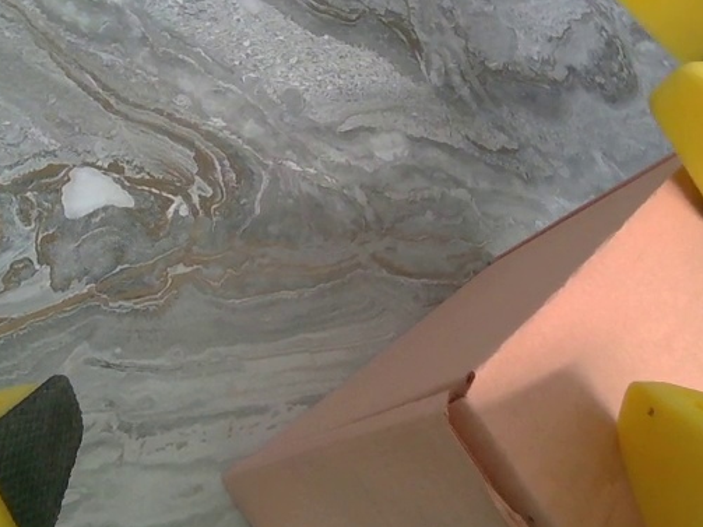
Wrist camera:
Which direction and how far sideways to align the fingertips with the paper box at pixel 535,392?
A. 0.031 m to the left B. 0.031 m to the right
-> B. 0.031 m to the right
